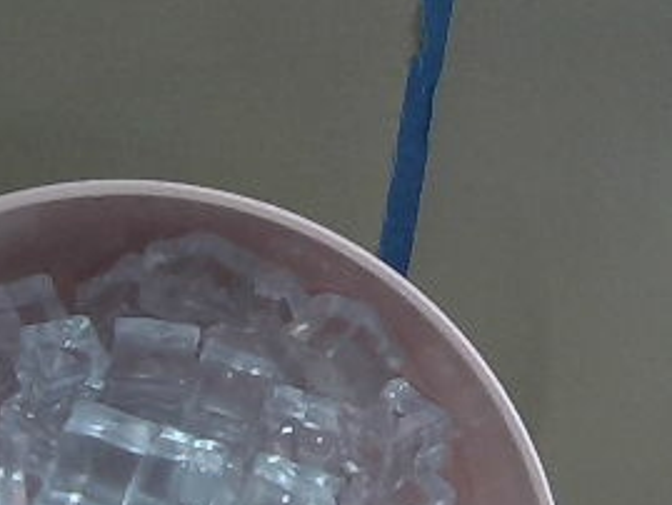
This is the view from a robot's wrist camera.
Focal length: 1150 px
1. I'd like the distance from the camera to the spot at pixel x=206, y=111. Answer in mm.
357 millimeters from the camera.
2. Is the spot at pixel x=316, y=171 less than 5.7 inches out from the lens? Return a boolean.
false
